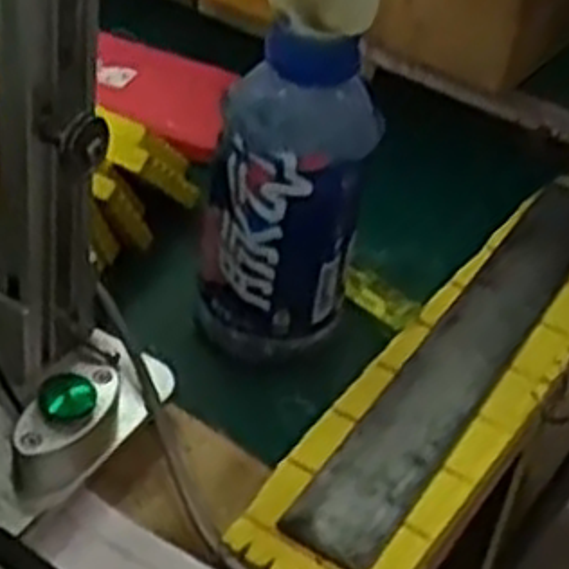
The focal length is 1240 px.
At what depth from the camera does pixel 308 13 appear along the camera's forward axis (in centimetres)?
49.6

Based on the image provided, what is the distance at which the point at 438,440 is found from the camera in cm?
54.4

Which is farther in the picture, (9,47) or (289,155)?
(289,155)

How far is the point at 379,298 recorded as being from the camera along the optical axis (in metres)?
0.617

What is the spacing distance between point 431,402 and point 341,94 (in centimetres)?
14.5

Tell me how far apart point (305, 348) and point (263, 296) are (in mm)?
48

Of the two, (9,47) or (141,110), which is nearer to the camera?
(9,47)

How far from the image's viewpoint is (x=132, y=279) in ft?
2.094

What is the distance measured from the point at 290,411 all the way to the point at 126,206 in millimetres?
131

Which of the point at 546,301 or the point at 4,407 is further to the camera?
the point at 546,301

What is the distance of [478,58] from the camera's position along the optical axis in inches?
25.11

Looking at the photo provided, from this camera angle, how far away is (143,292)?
2.075 feet

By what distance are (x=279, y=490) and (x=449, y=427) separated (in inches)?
3.40

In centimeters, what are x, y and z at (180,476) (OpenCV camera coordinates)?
(-4.3, 8.0, 51.7)

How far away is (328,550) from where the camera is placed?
1.614 feet

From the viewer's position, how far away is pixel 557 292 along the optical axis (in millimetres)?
638

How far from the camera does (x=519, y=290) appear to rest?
0.632 metres

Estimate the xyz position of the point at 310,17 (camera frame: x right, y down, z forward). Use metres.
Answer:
(0.010, -0.107, 0.496)

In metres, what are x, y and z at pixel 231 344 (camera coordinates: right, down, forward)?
(-0.025, 0.028, 0.583)

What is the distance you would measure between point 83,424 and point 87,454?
21 millimetres

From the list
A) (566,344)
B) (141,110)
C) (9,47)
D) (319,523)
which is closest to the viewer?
(9,47)

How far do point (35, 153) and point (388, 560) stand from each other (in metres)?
0.212

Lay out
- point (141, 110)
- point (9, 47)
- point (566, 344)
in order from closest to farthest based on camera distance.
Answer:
point (9, 47) < point (566, 344) < point (141, 110)
